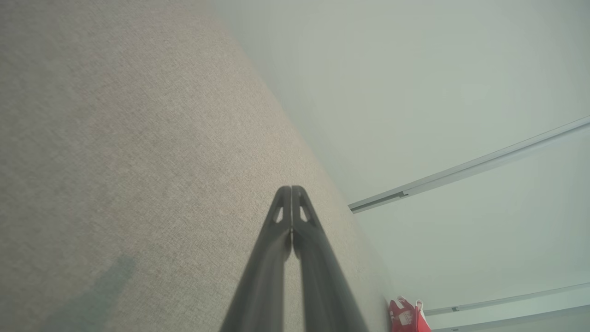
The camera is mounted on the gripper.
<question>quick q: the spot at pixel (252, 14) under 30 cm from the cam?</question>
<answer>No</answer>
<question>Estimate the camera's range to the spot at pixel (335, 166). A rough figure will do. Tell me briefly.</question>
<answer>I'd say 89 cm.</answer>
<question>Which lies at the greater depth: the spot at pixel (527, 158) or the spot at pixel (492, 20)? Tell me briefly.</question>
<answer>The spot at pixel (527, 158) is further.</answer>
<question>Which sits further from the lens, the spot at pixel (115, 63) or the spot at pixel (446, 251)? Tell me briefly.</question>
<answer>The spot at pixel (446, 251), I'd say.</answer>
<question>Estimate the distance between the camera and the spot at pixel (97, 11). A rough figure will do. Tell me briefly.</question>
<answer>The depth is 18 cm.</answer>
